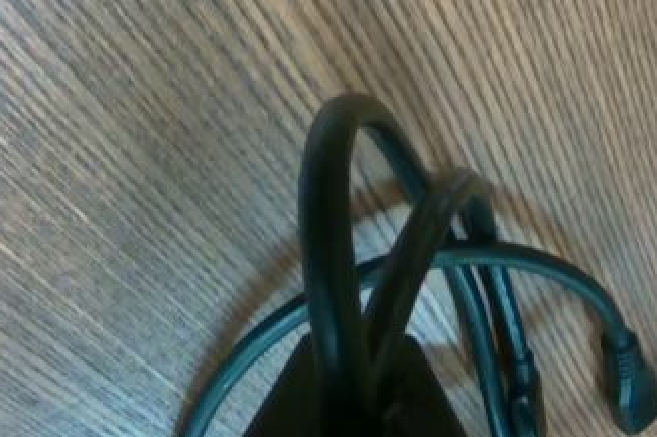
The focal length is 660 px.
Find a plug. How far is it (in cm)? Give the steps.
Pixel: (631, 389)
Endpoints: (603, 391), (654, 373)
Size in pixels = sqrt((654 - 603)^2 + (391 - 373)^2) = 54 px
Physical size ≈ 1.6 cm
Depth = focal length * physical size / size in pixels = 660 * 1.6 / 54 = 19.6 cm
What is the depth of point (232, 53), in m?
0.121
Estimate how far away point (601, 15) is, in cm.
14.2
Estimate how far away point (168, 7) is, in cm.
11.4
